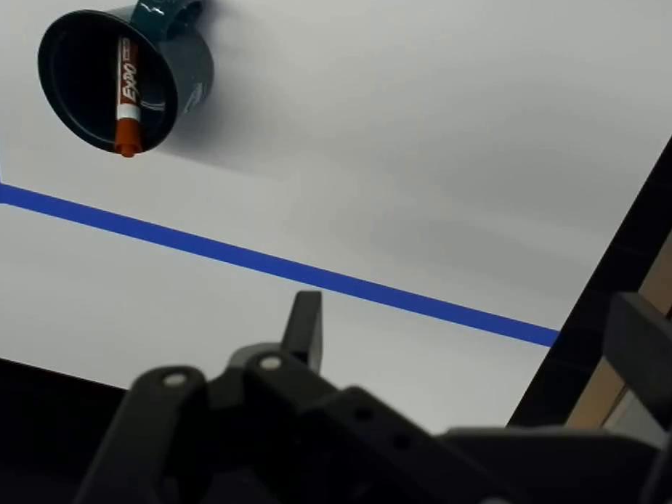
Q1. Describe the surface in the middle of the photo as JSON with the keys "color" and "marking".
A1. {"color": "white", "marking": "a straight blue line"}

Q2. For point <125, 232> and point <670, 293>, which is farther from the camera?
A2. point <670, 293>

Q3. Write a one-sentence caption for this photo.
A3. A marker rests inside a dark teal mug lying on its side on a white surface, seen past a robotic gripper.

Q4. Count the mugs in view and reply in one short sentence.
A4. There is one mug in view.

Q5. Please tell me whether point <161, 478> or the dark green mug located at <192, 71> is farther from the camera.
A5. dark green mug located at <192, 71>

Q6. distance between the red Expo marker located at <128, 96> and the dark green mug located at <192, 71>, in centimeters? Leave out the unit.
A6. 5.2

Q7. Taking 30 centimetres as the threshold, is the red Expo marker located at <128, 96> beyond it from the camera? Yes or no?
A7. Yes.

